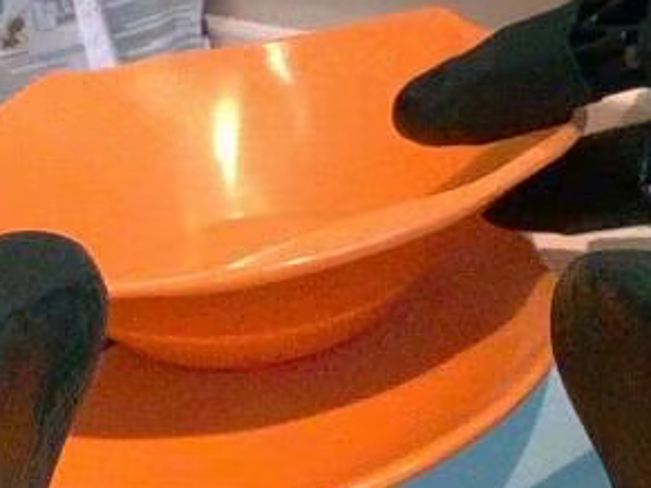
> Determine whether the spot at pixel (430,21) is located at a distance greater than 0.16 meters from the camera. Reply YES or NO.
YES.
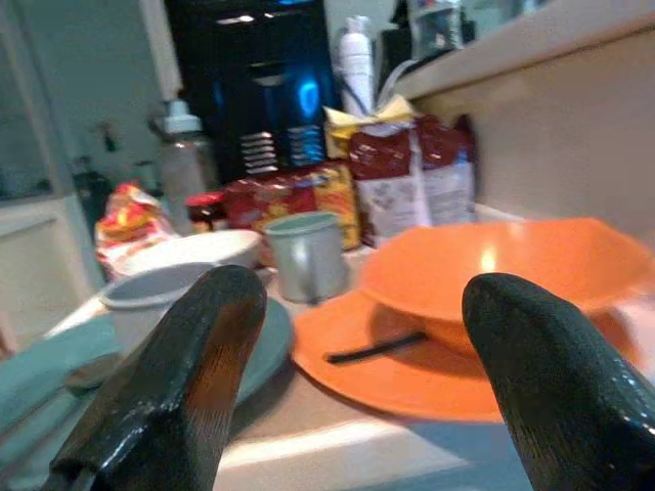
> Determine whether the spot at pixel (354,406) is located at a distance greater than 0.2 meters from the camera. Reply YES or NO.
YES.
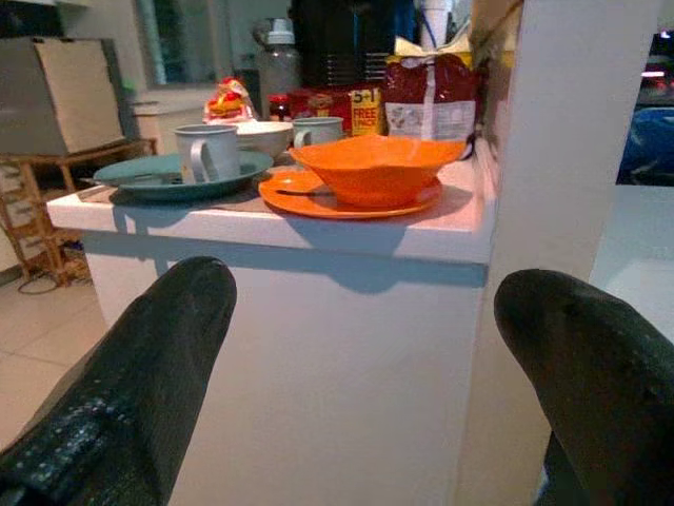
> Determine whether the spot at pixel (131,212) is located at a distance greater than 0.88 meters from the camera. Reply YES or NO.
NO.
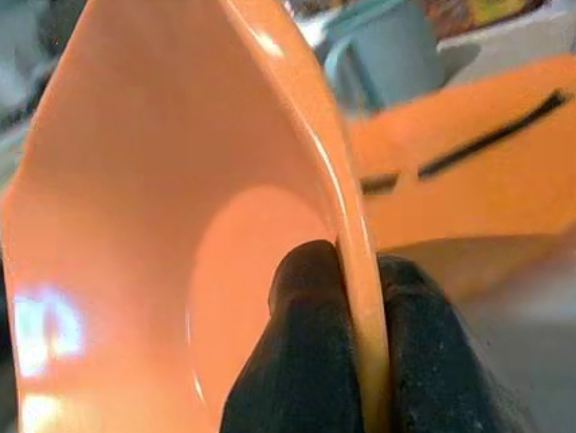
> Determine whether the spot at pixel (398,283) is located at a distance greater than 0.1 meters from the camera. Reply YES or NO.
NO.
